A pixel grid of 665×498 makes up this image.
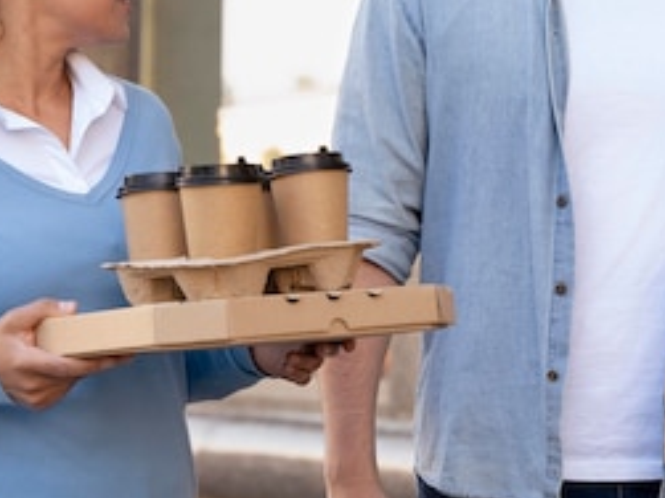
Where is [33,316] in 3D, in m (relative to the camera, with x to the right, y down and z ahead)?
(-0.32, 0.07, 2.73)

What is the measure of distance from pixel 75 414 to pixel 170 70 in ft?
22.6

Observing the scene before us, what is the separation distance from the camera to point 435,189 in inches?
128

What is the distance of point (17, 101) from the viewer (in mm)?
3054

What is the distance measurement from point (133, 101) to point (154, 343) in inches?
25.2

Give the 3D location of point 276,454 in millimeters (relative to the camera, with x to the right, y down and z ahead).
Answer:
(-171, 632, 7778)

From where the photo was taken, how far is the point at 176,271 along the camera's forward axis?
8.86 feet

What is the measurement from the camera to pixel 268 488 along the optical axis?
776 cm

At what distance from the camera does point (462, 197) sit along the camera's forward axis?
3211 mm

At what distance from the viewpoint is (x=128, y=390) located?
299 cm

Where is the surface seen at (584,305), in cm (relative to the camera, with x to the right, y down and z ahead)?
(31, 7, 312)

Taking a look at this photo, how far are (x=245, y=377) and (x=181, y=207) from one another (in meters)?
0.45

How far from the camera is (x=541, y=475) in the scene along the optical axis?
10.1 feet

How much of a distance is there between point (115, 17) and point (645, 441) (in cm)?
84

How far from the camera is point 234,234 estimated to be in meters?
2.73

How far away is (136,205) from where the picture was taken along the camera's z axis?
9.12 feet

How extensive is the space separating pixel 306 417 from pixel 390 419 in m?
0.81
